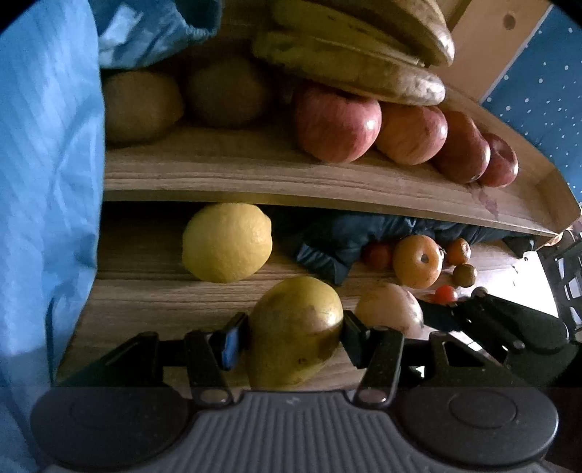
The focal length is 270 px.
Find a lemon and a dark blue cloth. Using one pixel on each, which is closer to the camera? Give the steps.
Lemon: at (227, 242), depth ~ 15.4 cm
Dark blue cloth: at (364, 237), depth ~ 20.5 cm
Compare the depths: 15.4 < 20.5
Answer: lemon
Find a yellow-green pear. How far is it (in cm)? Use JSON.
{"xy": [297, 329], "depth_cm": 11.8}
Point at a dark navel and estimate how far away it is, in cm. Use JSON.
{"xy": [425, 258], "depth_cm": 20.9}
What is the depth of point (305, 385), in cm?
17.0
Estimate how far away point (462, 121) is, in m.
0.190
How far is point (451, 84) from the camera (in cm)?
20.1
